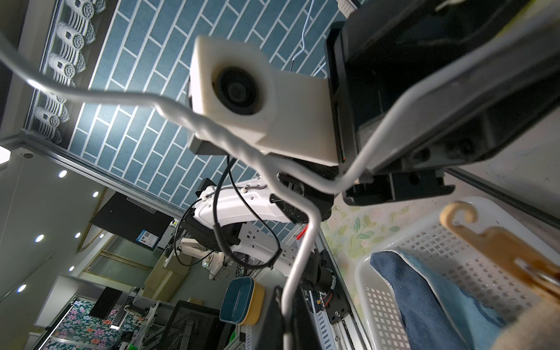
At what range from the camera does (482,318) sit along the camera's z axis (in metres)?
0.283

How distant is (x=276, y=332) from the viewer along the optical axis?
0.067m

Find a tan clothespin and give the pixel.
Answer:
(500, 251)

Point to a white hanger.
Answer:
(230, 136)

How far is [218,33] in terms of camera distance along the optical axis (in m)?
0.545

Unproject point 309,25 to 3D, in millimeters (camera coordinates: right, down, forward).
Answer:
(79, -424, 572)

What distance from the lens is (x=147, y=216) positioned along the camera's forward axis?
78.9cm

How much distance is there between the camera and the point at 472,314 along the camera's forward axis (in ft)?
0.963

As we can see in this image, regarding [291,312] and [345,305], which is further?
[345,305]

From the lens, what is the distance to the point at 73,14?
46.9 centimetres

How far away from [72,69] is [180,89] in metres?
0.258

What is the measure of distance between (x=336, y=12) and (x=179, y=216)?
0.822m

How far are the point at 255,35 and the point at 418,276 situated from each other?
2.184ft

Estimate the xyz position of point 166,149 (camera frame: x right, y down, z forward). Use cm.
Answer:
(-38.7, -9.8, 65.4)

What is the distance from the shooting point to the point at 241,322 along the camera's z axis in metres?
0.733

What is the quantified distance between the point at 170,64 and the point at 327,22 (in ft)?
1.537

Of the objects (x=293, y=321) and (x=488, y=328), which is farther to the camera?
(x=488, y=328)

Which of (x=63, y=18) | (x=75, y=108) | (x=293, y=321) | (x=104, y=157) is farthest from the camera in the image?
(x=104, y=157)

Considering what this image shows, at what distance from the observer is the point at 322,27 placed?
0.580 m
